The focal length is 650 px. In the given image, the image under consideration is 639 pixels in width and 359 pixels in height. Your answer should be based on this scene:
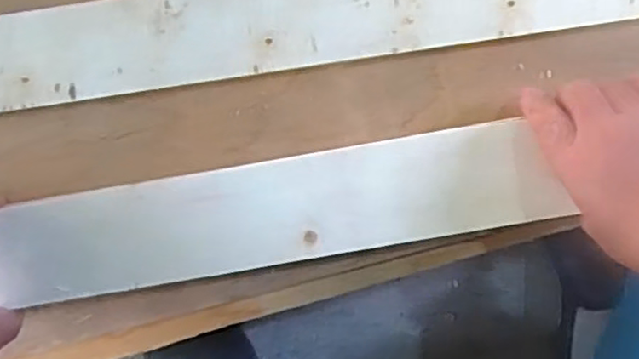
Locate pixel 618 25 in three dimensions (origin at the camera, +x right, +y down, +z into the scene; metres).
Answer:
(0.217, -0.112, 0.455)

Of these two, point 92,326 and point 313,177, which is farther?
point 92,326

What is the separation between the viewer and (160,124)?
1.622ft

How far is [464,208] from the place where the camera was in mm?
452

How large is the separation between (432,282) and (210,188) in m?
0.306

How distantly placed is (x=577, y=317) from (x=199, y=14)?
41.7cm

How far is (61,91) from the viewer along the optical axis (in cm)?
48.1

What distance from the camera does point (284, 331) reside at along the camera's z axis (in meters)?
0.672

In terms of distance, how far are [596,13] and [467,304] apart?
336 mm

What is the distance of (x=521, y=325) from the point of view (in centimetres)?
67.6

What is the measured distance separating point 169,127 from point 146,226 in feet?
0.270

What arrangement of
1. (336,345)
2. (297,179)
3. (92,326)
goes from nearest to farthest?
(297,179)
(92,326)
(336,345)

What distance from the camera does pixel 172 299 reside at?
0.511 m

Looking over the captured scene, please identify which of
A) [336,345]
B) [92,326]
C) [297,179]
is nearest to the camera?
[297,179]

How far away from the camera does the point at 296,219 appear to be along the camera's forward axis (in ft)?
1.485

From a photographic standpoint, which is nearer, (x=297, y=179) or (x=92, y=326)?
(x=297, y=179)

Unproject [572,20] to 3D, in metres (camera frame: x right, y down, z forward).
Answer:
(0.182, -0.114, 0.451)

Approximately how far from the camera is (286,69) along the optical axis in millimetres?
470

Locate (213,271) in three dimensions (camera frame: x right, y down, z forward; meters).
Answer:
(-0.072, 0.061, 0.462)

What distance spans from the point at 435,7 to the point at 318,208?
16.5 centimetres

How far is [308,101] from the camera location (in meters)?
0.481

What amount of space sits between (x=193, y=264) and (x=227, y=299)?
64 mm
